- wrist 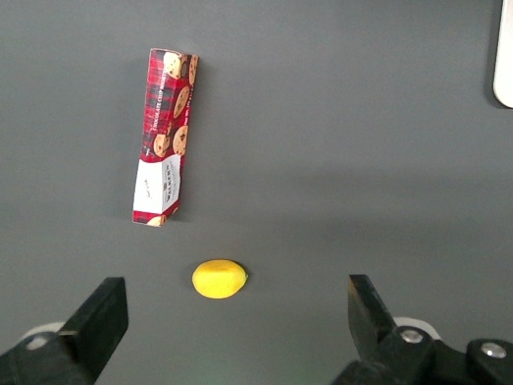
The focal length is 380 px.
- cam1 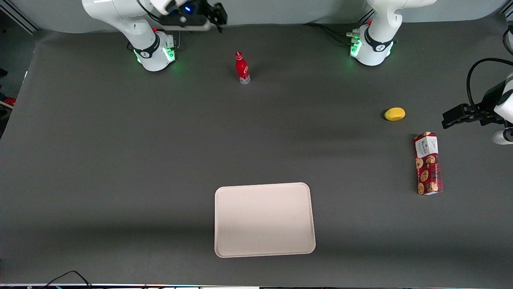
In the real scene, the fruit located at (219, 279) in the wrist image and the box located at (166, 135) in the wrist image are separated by 22.7 cm, point to point.
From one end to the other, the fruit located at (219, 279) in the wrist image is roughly 8.3 cm.
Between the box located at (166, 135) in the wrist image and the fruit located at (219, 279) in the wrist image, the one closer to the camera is the box.
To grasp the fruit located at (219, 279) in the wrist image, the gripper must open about 5.7 cm.
